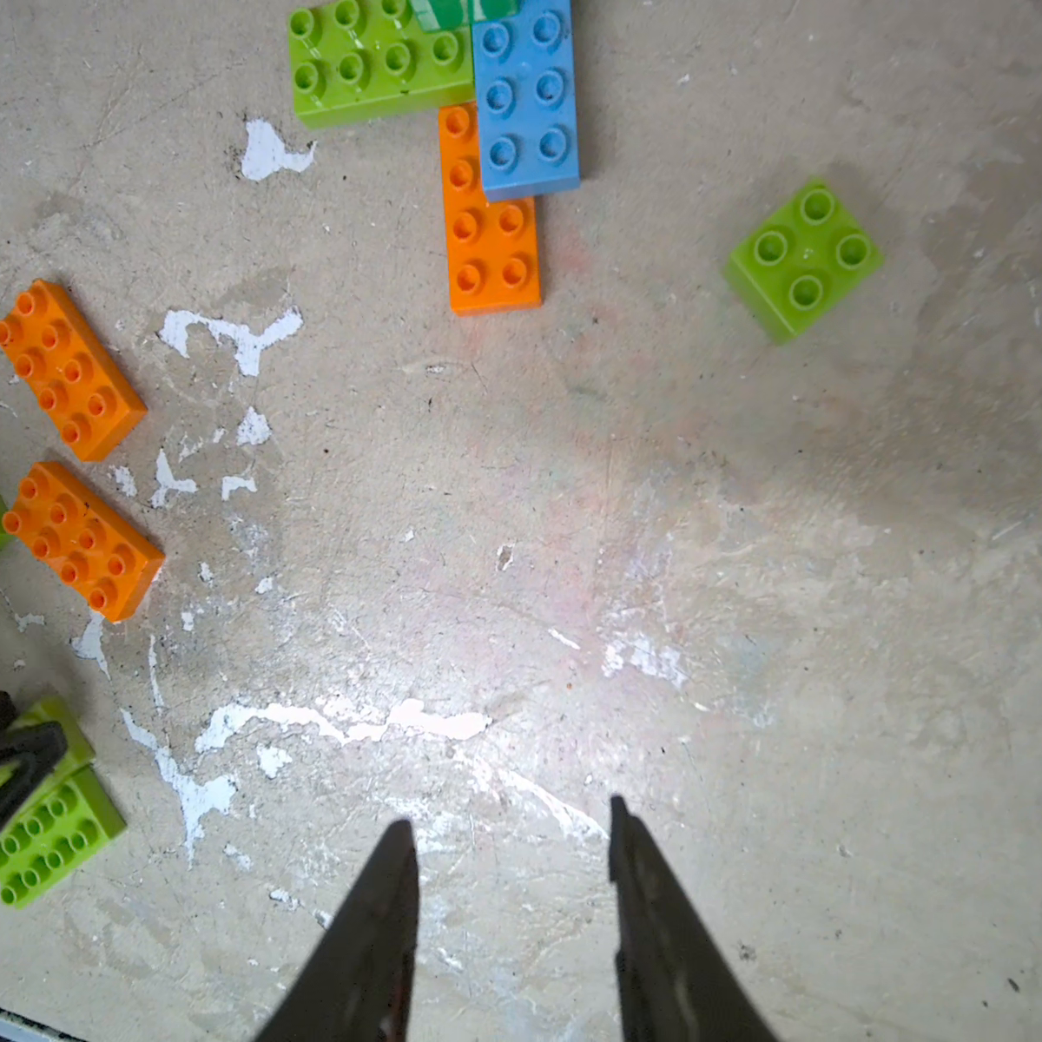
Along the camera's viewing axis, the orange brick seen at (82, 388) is 9 inches out.
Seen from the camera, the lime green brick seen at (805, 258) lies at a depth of 7 inches.
